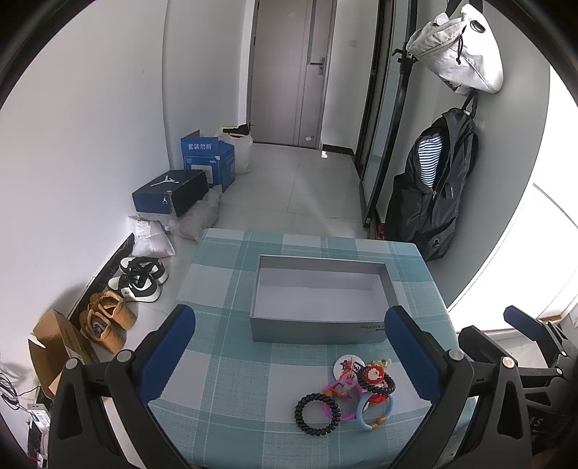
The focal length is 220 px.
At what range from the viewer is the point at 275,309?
298mm

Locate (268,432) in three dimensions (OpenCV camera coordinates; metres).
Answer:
(-0.021, 0.201, 0.176)

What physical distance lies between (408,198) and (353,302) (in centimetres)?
35.9

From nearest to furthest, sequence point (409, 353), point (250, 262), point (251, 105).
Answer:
1. point (409, 353)
2. point (250, 262)
3. point (251, 105)

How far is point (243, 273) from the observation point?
0.344 m

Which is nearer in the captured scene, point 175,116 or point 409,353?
point 409,353

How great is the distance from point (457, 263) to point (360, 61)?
87.66 inches

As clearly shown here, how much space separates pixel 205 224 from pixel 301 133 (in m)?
1.787

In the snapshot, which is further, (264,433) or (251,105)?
(251,105)

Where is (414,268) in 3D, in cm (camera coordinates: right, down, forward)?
(24.2, 4.4, 37.9)

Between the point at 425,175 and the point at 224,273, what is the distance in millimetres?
492

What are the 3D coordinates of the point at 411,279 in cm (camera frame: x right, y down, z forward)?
(22.4, 6.1, 36.0)

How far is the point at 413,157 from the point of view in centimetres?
40.1

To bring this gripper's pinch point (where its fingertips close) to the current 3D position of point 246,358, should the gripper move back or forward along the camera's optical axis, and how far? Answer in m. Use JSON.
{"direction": "forward", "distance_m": 0.113}

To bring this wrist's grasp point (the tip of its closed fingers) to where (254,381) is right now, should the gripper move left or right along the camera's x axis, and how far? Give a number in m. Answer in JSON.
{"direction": "left", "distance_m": 0.040}

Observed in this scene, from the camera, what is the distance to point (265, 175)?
164.6 centimetres

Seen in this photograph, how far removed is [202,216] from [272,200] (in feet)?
1.659

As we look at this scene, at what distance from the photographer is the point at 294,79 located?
1851 mm

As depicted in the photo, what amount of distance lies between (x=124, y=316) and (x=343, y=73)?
2574mm

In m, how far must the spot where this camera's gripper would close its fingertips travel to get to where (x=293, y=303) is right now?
0.184

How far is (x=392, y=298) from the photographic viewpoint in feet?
0.860

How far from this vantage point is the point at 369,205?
1120 millimetres

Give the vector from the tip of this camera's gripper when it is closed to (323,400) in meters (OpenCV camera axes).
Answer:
(0.038, 0.132, 0.065)

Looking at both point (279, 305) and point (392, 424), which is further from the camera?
point (279, 305)

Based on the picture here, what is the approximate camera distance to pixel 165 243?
0.918m

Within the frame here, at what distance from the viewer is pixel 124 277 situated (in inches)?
27.75

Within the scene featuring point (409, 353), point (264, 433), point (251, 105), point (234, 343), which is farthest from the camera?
point (251, 105)
